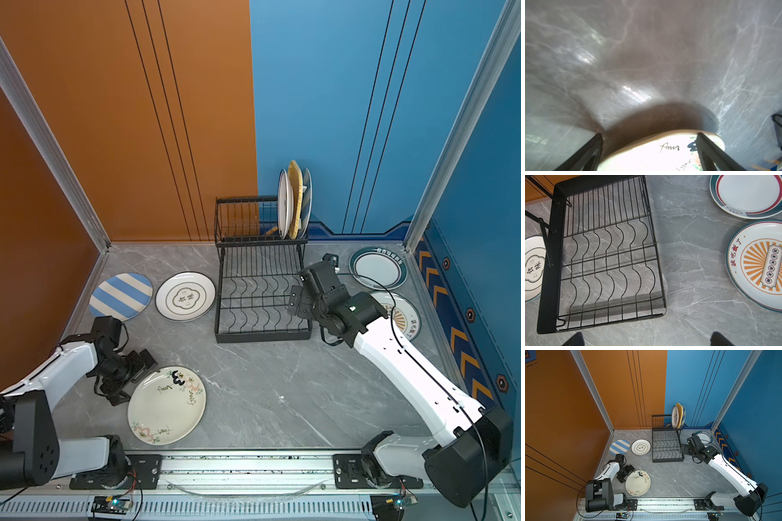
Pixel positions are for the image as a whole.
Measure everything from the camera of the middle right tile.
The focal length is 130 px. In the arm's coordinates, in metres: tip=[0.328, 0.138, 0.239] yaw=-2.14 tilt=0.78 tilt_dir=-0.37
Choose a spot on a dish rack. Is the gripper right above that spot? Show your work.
Dish rack: pixel (549, 293)
Going straight down, the gripper lands at: (666, 318)
Gap right in the picture ≈ -0.283 m
Gap up in the picture ≈ 0.051 m
Picture right, in the arm's axes = (cos(yaw), sin(yaw)) = (cos(-2.14), sin(-2.14)) = (-0.539, -0.842)
Picture up, in the arm's axes = (-sin(yaw), cos(yaw)) = (0.842, -0.539)
Move = gap right × picture right + gap up × picture up = -0.283 × (-0.539, -0.842) + 0.051 × (0.842, -0.539) = (0.195, 0.211) m
Target = tip + move = (0.328, 0.138) + (0.195, 0.211) = (0.523, 0.349) m
Length of the move = √(0.195² + 0.211²) = 0.287 m
Lined up (within 0.02 m)? 0.287 ≥ 0.02, so no
